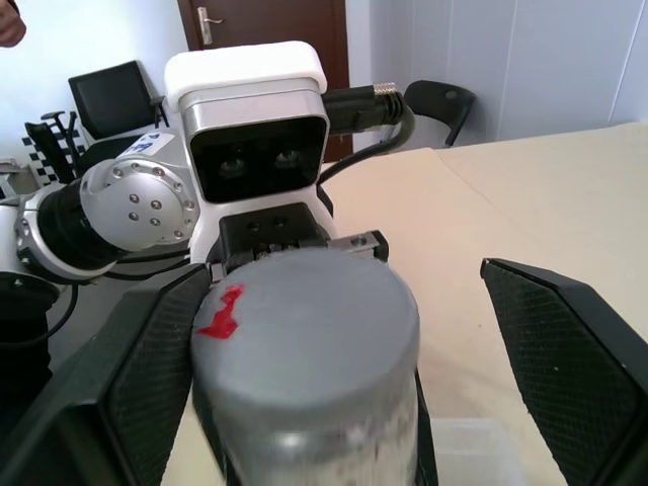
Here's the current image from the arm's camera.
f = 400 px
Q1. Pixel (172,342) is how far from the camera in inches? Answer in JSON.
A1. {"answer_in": 3.0}

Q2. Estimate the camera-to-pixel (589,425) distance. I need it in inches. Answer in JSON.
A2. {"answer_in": 2.5}

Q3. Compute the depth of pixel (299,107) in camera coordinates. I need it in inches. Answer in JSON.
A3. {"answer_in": 4.4}

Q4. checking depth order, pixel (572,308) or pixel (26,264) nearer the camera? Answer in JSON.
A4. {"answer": "pixel (572,308)"}

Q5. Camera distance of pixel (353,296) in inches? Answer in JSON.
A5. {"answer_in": 3.3}

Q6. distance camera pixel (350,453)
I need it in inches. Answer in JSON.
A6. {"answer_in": 2.7}

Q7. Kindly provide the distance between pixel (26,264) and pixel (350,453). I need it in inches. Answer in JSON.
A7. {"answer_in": 10.3}

